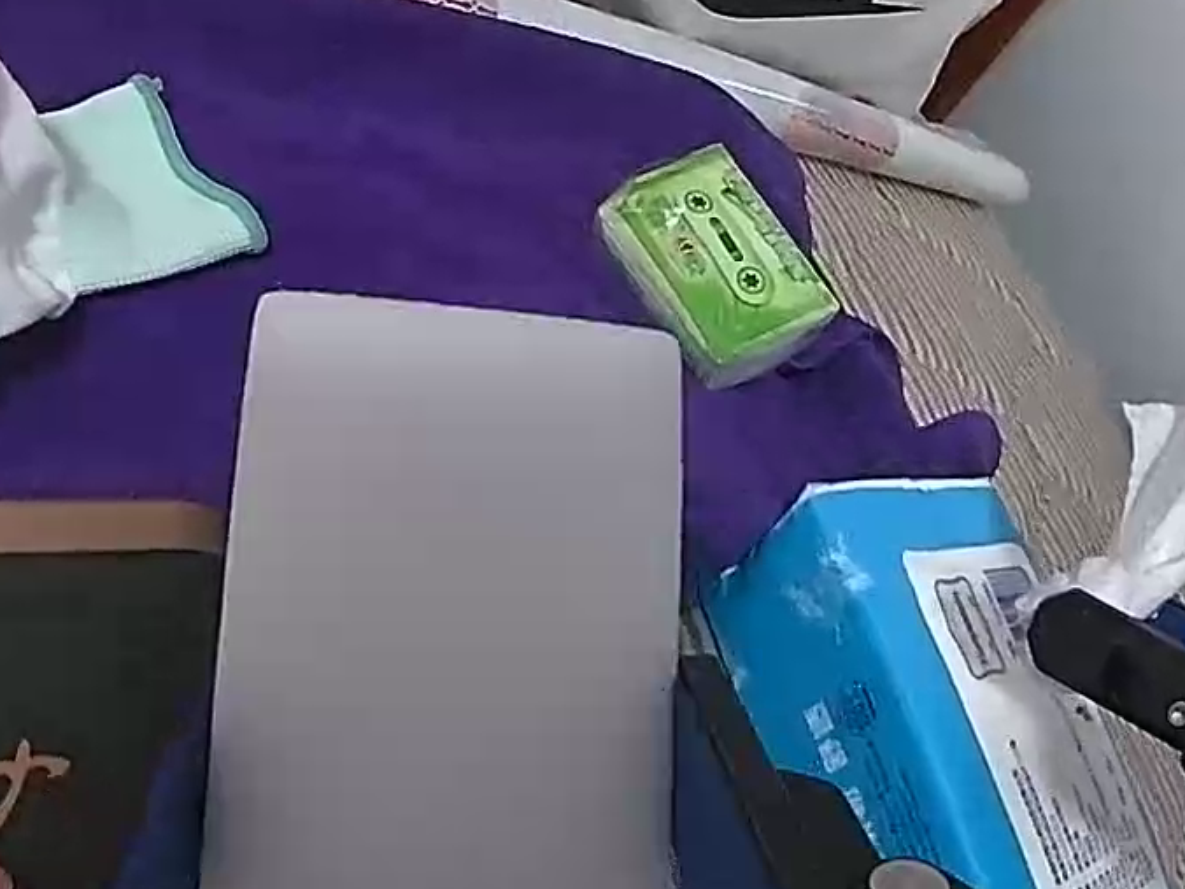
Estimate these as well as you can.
Q1. Which way, right or left in the image, would the pack be shoved if the green tissue packet near (716, 260) were pushed straight into it?
A1. right

Q2. On a slide of this picture viewed from its reverse side, which way from the pack is the green tissue packet near (716, 260), right or left?
A2. right

Q3. If a marble started at the purple towel near (383, 172) and rolled straight toward the left edge of the photo, would it cross the photo's centre line?
A3. no

